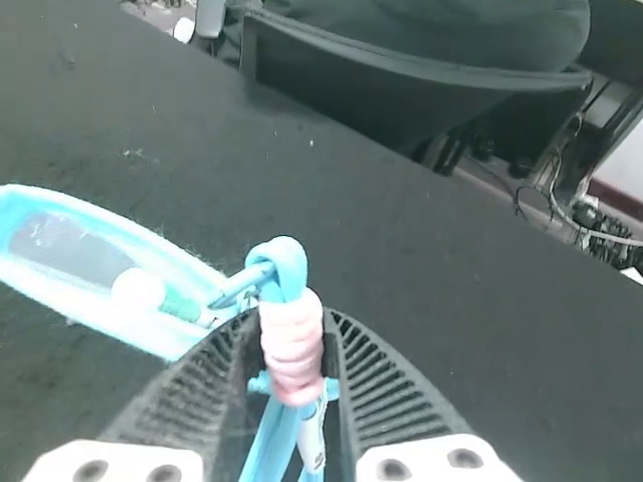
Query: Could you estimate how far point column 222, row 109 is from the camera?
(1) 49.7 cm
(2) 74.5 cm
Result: 1
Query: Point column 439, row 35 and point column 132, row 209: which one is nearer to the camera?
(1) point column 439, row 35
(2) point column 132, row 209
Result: 2
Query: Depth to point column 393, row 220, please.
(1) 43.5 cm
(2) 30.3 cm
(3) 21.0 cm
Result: 1
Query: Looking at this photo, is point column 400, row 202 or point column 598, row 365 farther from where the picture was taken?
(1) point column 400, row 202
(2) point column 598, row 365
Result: 1
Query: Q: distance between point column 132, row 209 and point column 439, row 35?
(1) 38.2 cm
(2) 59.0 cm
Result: 1
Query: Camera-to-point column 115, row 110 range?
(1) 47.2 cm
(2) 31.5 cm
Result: 1
